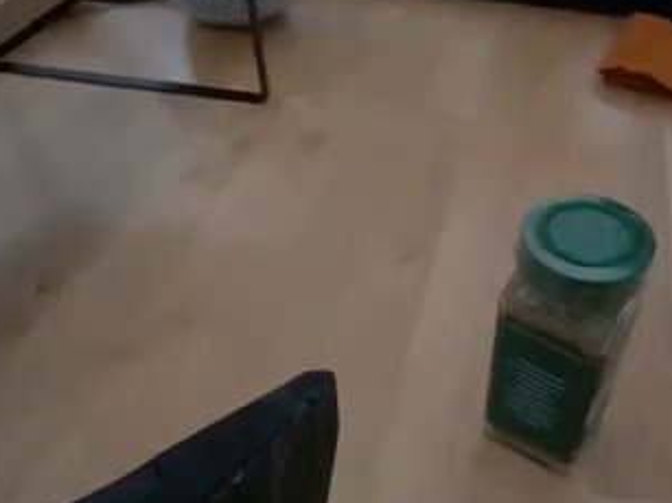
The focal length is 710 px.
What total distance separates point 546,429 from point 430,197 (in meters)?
0.19

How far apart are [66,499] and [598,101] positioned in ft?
1.33

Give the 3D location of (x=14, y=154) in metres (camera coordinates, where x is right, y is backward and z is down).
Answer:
(-0.186, -0.470, -0.057)

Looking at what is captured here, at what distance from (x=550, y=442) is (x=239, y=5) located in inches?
16.73

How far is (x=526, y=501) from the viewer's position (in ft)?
0.87

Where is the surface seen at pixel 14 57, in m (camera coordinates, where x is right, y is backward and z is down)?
(-0.223, -0.565, -0.137)

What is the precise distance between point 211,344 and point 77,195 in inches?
5.77

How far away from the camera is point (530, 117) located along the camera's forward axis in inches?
18.76

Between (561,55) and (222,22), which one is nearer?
(561,55)

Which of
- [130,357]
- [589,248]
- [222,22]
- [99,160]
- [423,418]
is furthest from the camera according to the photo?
[222,22]

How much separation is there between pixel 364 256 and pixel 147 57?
27.2 cm

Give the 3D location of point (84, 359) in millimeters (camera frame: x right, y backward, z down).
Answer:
(-109, -341, 49)

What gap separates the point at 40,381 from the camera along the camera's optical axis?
1.095 ft

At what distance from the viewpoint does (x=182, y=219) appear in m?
0.41

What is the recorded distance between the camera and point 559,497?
265mm

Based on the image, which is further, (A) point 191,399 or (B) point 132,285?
(B) point 132,285

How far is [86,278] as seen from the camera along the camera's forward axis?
1.253ft

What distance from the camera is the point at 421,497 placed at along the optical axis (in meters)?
0.27

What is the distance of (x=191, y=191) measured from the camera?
431 mm

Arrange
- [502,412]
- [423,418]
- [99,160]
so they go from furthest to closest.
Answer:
[99,160] > [423,418] > [502,412]

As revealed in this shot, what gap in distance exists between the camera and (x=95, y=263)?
39.0 centimetres

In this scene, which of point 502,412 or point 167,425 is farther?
point 167,425

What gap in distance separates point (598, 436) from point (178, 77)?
386 millimetres
